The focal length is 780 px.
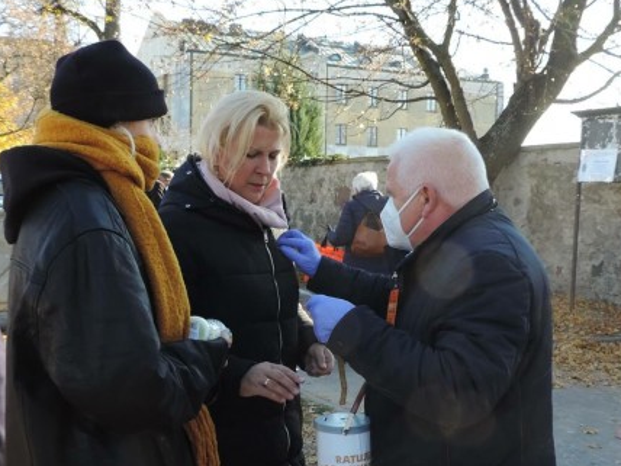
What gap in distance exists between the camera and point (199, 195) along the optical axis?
221 centimetres

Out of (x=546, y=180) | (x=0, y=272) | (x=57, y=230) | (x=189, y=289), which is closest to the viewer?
(x=57, y=230)

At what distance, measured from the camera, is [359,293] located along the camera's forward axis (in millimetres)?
2484

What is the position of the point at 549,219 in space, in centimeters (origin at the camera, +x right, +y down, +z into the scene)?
(318, -17, 1039)

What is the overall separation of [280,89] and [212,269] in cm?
1044

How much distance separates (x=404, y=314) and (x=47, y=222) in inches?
35.3

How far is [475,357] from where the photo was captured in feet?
5.55

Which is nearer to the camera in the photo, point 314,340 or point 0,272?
point 314,340

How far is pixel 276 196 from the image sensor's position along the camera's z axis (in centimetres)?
241

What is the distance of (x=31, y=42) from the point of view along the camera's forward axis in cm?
1843

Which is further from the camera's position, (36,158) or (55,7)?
(55,7)

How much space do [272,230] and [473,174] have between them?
0.77 m

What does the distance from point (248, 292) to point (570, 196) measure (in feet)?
28.4

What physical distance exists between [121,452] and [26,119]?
2281 cm

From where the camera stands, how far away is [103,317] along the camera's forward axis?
149 centimetres

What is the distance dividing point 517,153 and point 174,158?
45.2 ft

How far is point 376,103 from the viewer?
37.7 feet

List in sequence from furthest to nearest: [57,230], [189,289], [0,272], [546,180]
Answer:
[546,180]
[0,272]
[189,289]
[57,230]

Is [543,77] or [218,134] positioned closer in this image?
[218,134]

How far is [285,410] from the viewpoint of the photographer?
7.43 feet

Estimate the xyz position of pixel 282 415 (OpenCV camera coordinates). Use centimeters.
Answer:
(-8, 53, 224)

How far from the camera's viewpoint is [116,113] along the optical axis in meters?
1.77

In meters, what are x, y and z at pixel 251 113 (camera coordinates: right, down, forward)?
(-0.17, -0.34, 2.25)
